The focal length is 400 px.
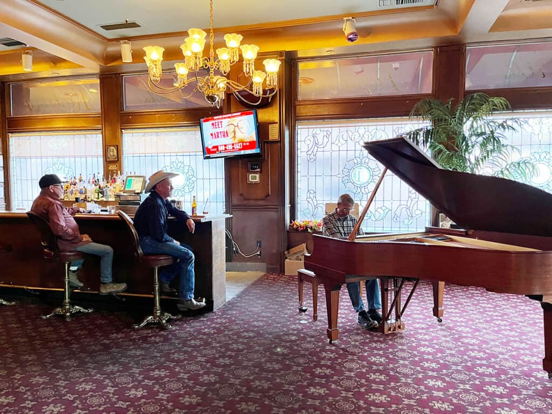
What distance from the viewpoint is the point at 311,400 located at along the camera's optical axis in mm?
2414

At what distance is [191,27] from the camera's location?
228 inches

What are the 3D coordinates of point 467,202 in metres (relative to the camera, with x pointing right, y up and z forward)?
(1.35, 0.03, 2.82)

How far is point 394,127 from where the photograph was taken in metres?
5.88

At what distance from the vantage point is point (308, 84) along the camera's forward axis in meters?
6.11

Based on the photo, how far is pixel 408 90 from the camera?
5758 millimetres

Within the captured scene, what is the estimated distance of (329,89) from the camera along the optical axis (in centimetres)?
604

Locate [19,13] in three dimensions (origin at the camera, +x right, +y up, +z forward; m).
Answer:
(-3.15, 2.38, 4.91)

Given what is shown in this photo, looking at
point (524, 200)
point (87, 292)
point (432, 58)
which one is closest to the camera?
point (524, 200)

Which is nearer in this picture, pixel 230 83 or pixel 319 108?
pixel 230 83

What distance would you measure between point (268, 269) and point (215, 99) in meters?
2.89

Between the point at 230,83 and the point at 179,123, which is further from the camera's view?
the point at 179,123

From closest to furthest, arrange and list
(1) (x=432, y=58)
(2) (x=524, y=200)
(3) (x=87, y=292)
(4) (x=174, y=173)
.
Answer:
(2) (x=524, y=200) < (4) (x=174, y=173) < (3) (x=87, y=292) < (1) (x=432, y=58)

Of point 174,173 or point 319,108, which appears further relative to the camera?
point 319,108

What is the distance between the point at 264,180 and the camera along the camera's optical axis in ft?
19.8

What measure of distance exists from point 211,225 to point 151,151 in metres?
3.19

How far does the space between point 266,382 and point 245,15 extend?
15.2ft

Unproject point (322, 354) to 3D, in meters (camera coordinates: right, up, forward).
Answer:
(0.35, -1.13, 3.05)

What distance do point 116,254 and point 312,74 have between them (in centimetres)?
383

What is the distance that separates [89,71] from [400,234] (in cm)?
577

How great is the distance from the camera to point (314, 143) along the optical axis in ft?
20.3

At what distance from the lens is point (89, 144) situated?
6965mm

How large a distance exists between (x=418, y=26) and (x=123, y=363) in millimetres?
5239
